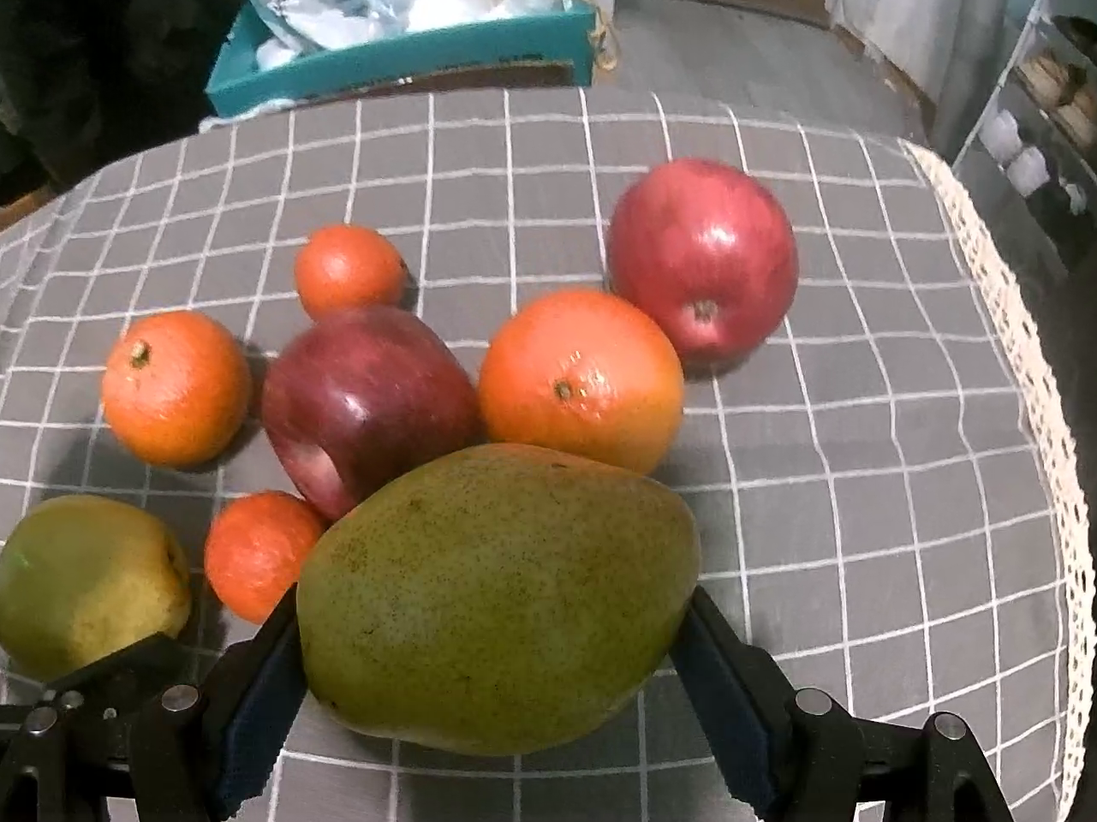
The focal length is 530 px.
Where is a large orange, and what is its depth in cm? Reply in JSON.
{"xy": [579, 378], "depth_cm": 14.4}
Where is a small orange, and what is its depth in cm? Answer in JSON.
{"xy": [258, 553], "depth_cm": 14.6}
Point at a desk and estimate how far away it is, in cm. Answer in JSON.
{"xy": [904, 382], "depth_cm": 17.8}
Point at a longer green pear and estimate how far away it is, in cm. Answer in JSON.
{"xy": [497, 596], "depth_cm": 8.2}
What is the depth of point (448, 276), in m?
0.22
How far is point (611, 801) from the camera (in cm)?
13.9
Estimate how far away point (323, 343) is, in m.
0.14
